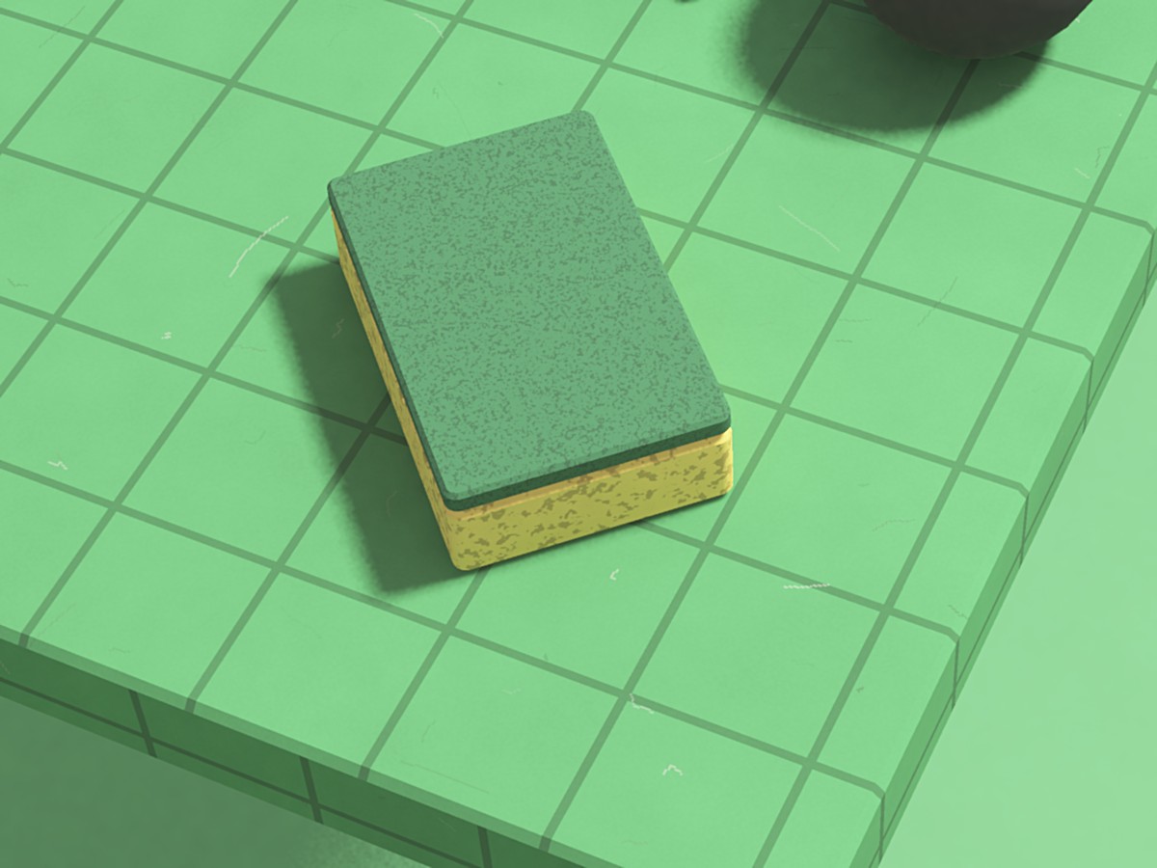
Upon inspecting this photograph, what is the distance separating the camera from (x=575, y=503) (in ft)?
2.052

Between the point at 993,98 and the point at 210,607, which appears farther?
the point at 993,98

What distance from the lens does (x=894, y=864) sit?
5.328ft

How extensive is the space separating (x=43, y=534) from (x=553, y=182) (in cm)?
13.5

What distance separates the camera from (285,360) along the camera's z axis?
672 millimetres

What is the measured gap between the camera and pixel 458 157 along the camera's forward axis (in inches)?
26.38

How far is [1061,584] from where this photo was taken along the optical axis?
1.731 m

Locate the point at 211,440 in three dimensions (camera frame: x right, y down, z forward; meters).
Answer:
(-0.081, 0.001, 0.659)

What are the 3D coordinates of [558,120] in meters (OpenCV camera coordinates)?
(-0.004, -0.071, 0.676)

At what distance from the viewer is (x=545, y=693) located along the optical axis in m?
0.613

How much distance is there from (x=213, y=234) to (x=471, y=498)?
12.1 centimetres

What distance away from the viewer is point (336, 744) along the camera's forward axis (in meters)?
0.608

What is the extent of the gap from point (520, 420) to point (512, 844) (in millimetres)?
88

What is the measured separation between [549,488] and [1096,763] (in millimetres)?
1090

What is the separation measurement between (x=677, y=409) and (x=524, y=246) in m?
0.057

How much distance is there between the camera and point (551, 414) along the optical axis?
2.044ft

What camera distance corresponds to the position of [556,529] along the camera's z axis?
0.630 m

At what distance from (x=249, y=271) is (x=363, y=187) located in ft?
0.133

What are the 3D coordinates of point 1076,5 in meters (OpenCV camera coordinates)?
(0.114, -0.098, 0.689)
